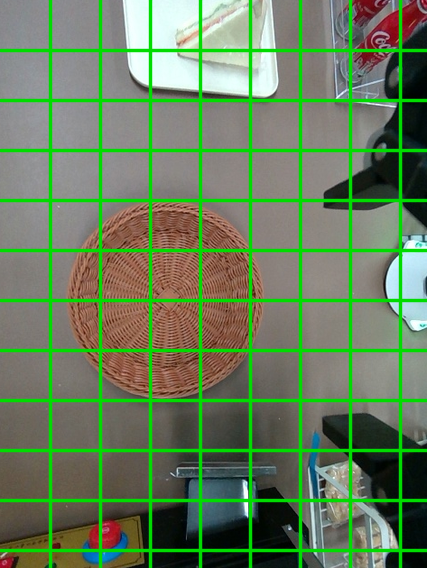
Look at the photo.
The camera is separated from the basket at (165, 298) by 559 millimeters.
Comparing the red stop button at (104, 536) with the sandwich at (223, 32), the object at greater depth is the sandwich.
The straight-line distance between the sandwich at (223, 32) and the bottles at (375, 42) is 270 millimeters.
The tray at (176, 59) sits 577 millimeters from the camera.
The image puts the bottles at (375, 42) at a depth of 601 millimeters.
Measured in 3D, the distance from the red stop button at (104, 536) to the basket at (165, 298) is 334 millimeters.
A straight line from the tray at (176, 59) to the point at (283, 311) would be 468 millimeters long.
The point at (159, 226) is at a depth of 545 millimeters.
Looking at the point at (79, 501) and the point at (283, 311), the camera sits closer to the point at (79, 501).
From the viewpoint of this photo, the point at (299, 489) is 646 millimeters away.
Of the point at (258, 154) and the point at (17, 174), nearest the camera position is the point at (17, 174).
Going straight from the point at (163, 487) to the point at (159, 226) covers 421 millimeters.
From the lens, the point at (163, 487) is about 568 millimeters away.
